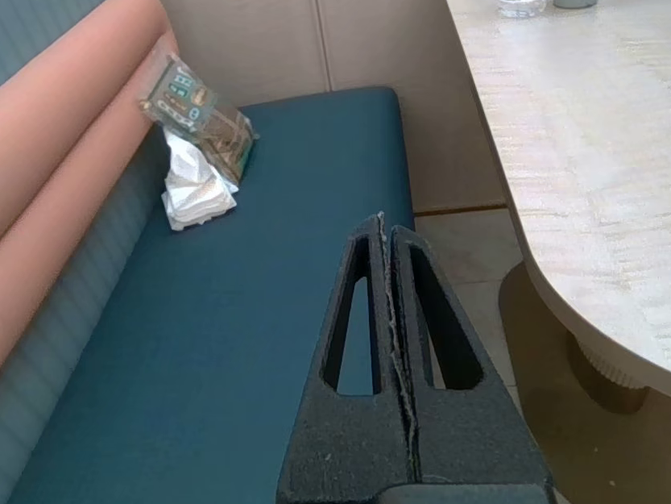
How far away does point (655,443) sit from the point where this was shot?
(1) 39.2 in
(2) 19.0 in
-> 1
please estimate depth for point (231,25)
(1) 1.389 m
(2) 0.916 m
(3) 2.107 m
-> 1
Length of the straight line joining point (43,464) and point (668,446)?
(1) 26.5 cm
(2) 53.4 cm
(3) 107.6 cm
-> 3
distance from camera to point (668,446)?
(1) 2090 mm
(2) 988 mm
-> 2
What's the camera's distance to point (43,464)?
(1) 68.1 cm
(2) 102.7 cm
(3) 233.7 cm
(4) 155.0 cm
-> 1
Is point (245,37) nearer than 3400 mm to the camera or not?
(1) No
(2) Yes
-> 2
